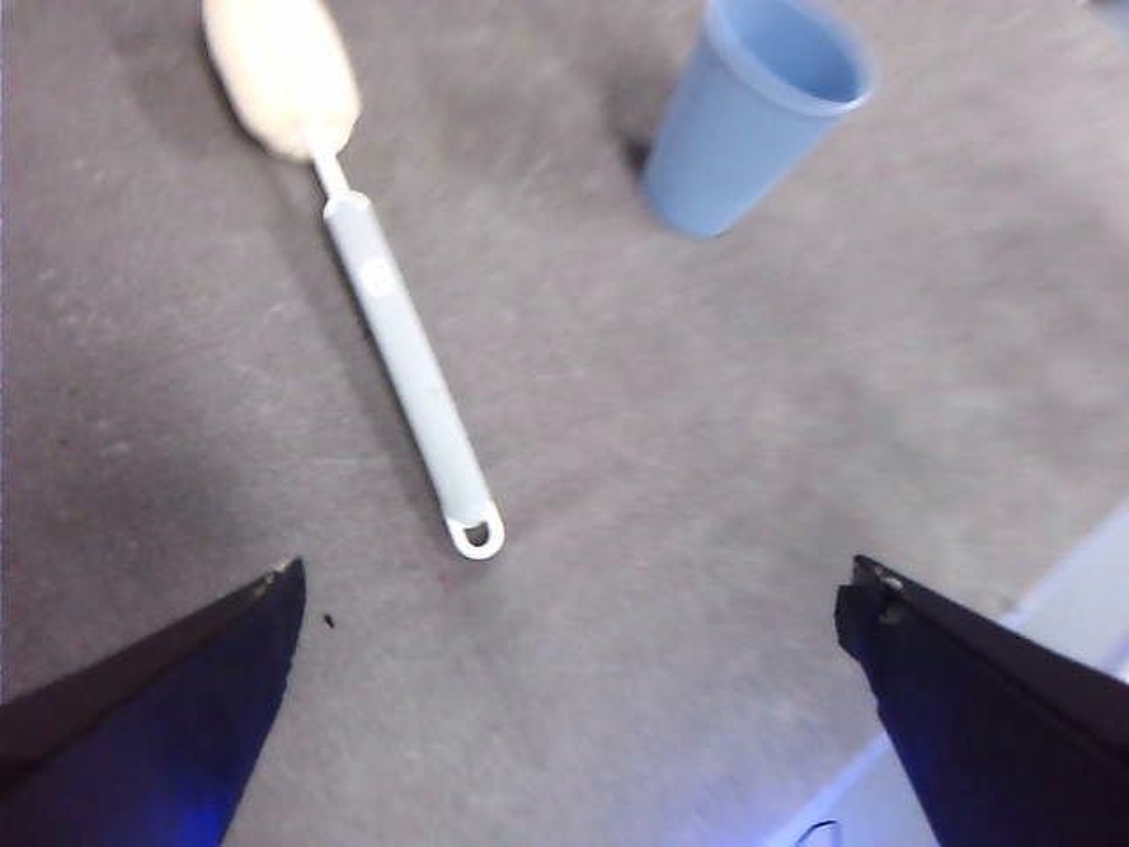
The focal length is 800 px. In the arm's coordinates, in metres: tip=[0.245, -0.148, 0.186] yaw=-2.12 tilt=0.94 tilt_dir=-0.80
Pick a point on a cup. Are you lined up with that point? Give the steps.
Cup: at (747, 71)
Going straight down, the gripper lands at: (417, 754)
Offset right in the picture: about 0.099 m
Offset up in the picture: about 0.262 m
Picture right, in the arm's axes = (cos(yaw), sin(yaw)) = (cos(-2.12), sin(-2.12)) = (-0.522, -0.853)
Picture up, in the arm's axes = (-sin(yaw), cos(yaw)) = (0.853, -0.522)
Move = offset right * picture right + offset up * picture up = 0.099 * (-0.522, -0.853) + 0.262 * (0.853, -0.522) = (0.172, -0.221) m
Target = tip + move = (0.245, -0.148) + (0.172, -0.221) = (0.417, -0.369) m
Length of the move = sqrt(0.172^2 + (-0.221)^2) = 0.280 m
Lined up (within 0.02 m)? 0.280 >= 0.02, so no
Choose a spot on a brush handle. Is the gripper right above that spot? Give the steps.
Brush handle: at (468, 507)
Going straight down, the gripper lands at: (417, 754)
Offset right in the picture: about 0.009 m
Offset up in the picture: about 0.087 m
Picture right, in the arm's axes = (cos(yaw), sin(yaw)) = (cos(-2.12), sin(-2.12)) = (-0.522, -0.853)
Picture up, in the arm's axes = (-sin(yaw), cos(yaw)) = (0.853, -0.522)
Move = offset right * picture right + offset up * picture up = 0.009 * (-0.522, -0.853) + 0.087 * (0.853, -0.522) = (0.070, -0.053) m
Target = tip + move = (0.245, -0.148) + (0.070, -0.053) = (0.315, -0.201) m
Length of the move = sqrt(0.070^2 + (-0.053)^2) = 0.088 m
Lined up (within 0.02 m)? 0.088 >= 0.02, so no
